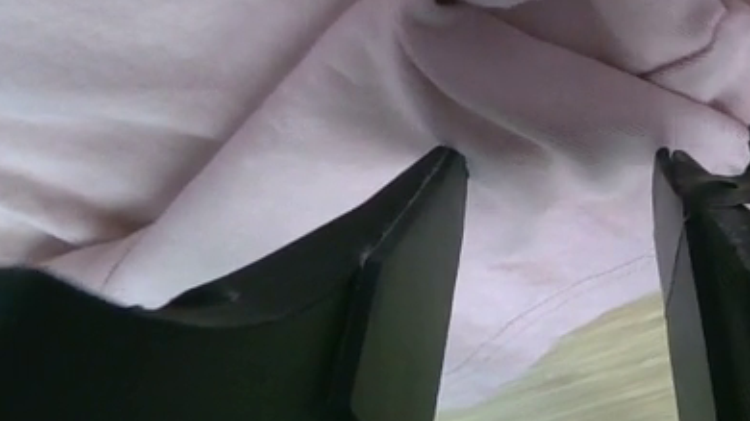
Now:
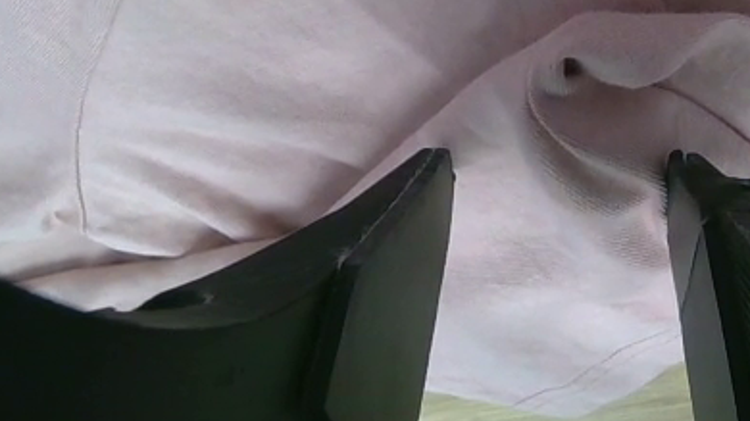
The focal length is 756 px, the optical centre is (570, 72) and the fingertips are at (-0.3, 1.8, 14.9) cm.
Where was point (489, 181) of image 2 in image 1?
[365, 132]
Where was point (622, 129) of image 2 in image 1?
[498, 58]
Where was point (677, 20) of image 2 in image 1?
out of view
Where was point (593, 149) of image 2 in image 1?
[469, 85]
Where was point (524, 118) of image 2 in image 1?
[394, 56]
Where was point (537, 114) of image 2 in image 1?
[408, 50]
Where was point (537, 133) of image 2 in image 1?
[409, 72]
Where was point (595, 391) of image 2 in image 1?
[487, 372]
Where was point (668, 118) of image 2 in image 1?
[545, 42]
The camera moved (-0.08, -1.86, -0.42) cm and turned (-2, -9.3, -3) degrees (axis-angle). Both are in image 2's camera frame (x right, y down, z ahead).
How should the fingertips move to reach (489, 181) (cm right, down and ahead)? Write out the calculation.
Same point in image 1: (365, 132)
Lens distortion: small
Corrected for the turn = (365, 132) rotated by (2, 9.3, 3) degrees = (490, 97)
Shift in y = 97 - 181 = -84 px
Pixels from centre = 97 - 72 = 25 px
Depth = (focal length * move down - pixels from centre * move ahead) / shift = (756 * (-1.86) - 25 * (-0.42)) / (-84) = (-1406.16 - (-10.5)) / (-84) = -1395.66 / (-84) = 16.6 cm
Right of the camera = (x - centre x) * depth / focal length = (489 - 570) * 16.6 / 756 = -1.8 cm
Down from the camera = (y - centre y) * depth / focal length = (181 - 72) * 16.6 / 756 = 2.4 cm
From the fingertips = (right, down, depth) - fingertips = (-1.8, 2.4, 16.6) - (-0.3, 1.8, 14.9) = (-1.5, 0.6, 1.7) cm
Between the fingers? maybe
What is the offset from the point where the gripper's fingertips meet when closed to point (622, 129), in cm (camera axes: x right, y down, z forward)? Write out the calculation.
Same point in image 1: (498, 58)
Lens distortion: small
Corrected for the turn = (498, 58) rotated by (2, 9.3, 3) degrees = (622, 31)
Shift in y = 31 - 129 = -98 px
Pixels from centre = 31 - 72 = -41 px
Depth = (focal length * move down - pixels from centre * move ahead) / shift = (756 * (-1.86) - (-41) * (-0.42)) / (-98) = (-1406.16 - 17.22) / (-98) = -1423.38 / (-98) = 14.5 cm
Right of the camera = (x - centre x) * depth / focal length = (622 - 570) * 14.5 / 756 = 1.0 cm
Down from the camera = (y - centre y) * depth / focal length = (129 - 72) * 14.5 / 756 = 1.1 cm
From the fingertips = (right, down, depth) - fingertips = (1.0, 1.1, 14.5) - (-0.3, 1.8, 14.9) = (1.3, -0.7, -0.4) cm
Between the fingers? yes
